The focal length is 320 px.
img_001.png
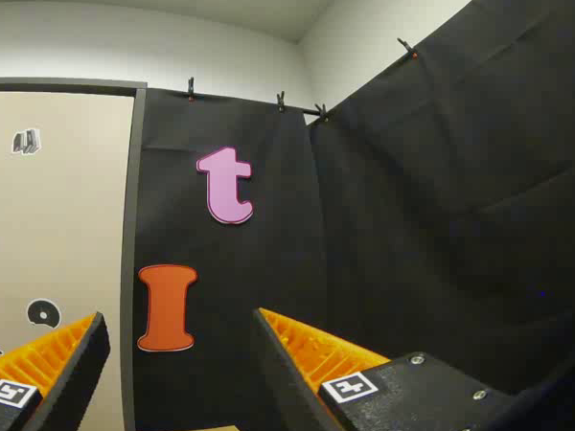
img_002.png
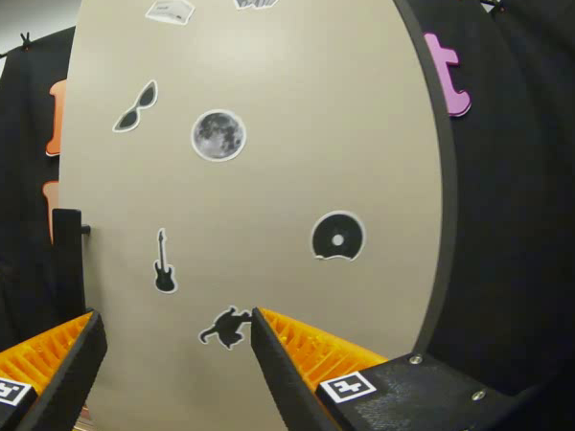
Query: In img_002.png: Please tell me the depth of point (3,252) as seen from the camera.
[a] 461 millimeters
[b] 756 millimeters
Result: b
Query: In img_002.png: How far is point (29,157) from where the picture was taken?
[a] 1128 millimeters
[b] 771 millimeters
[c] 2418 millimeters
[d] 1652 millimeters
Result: b
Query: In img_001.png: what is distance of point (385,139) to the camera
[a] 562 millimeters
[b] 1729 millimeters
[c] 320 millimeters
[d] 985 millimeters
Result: d
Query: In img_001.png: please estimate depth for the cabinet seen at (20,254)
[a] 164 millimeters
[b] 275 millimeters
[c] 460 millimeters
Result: b
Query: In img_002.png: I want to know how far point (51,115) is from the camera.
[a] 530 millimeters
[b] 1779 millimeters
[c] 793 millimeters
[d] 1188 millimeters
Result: c
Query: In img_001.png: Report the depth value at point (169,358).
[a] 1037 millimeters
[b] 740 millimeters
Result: b
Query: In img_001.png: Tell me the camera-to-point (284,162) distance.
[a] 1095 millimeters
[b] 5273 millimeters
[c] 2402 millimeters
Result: a
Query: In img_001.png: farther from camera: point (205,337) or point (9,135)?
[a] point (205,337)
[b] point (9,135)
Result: a
